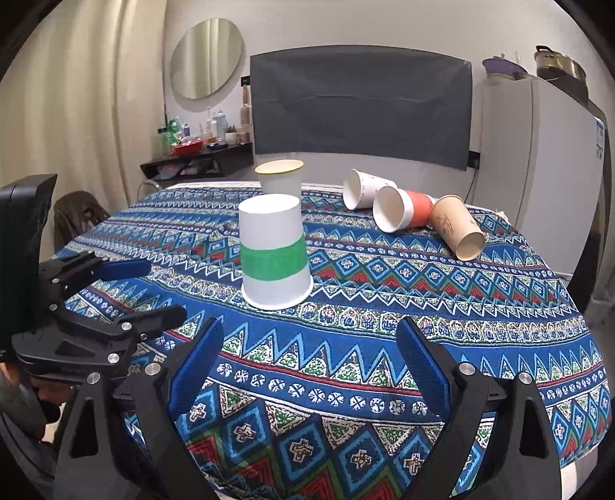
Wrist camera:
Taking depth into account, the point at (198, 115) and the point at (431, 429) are 163cm apart.
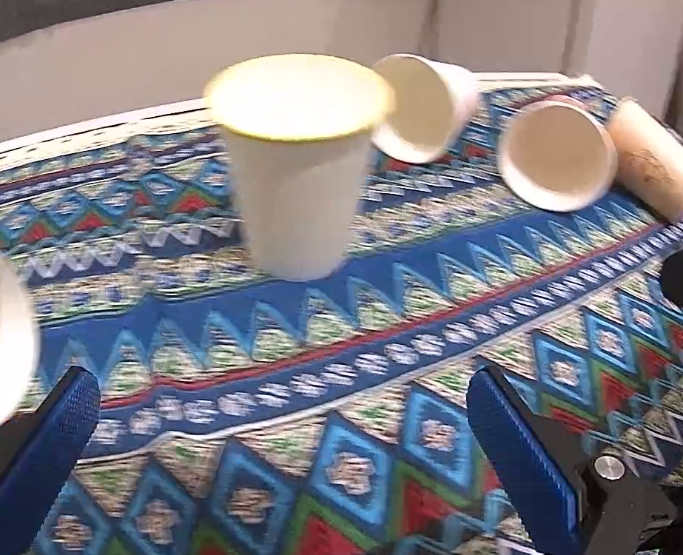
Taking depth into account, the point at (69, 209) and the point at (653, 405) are 35cm apart.
